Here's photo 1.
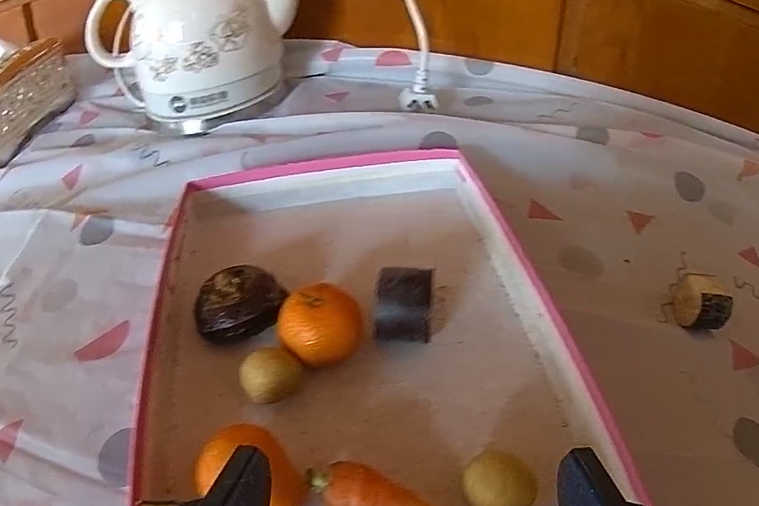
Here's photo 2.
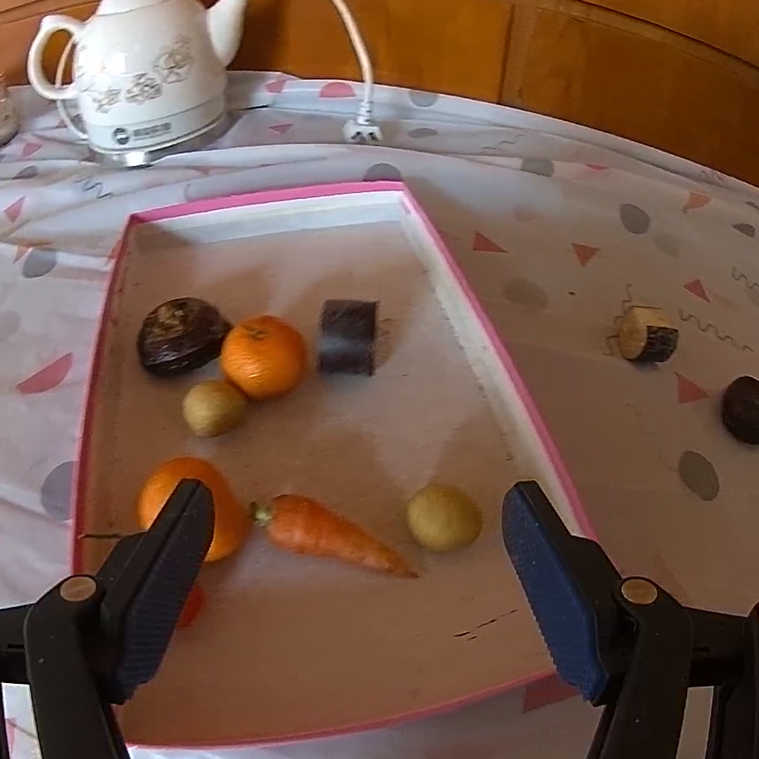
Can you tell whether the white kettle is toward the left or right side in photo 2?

Left

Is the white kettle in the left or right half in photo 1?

Left

